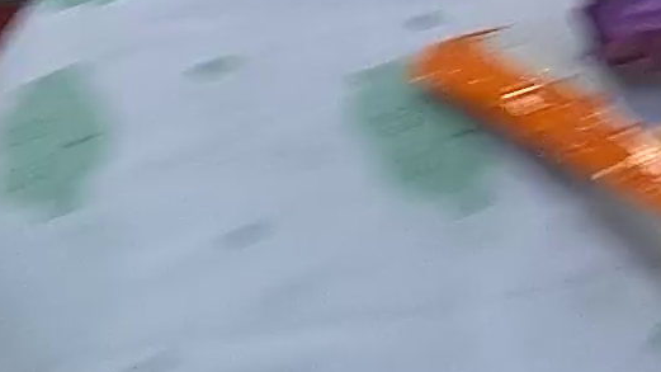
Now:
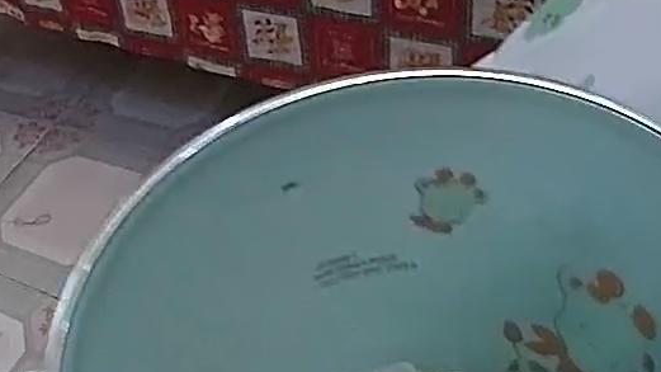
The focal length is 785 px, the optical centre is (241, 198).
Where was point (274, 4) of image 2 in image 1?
out of view
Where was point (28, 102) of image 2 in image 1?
out of view
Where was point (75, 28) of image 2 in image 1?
out of view
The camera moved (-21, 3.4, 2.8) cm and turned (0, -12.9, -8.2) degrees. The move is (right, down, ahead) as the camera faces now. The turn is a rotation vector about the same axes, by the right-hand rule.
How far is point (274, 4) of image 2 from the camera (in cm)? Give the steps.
Same point in image 1: out of view, so can't triangulate
Estimated depth ≈ 92.9 cm
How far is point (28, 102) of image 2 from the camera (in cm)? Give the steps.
Same point in image 1: out of view, so can't triangulate
Estimated depth ≈ 134.0 cm
